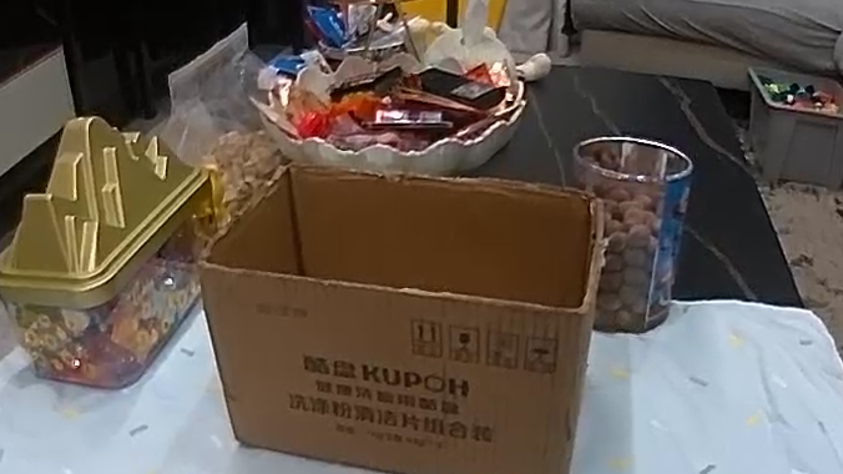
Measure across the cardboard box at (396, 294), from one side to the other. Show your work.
Actual size ≈ 20.4 cm
Opposite edges: (373, 468), (412, 180)
Apparent size = √((412 − 373)² + (468 − 180)²) = 291 px
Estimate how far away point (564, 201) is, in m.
0.519
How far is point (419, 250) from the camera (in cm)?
56.6
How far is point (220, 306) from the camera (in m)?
0.448
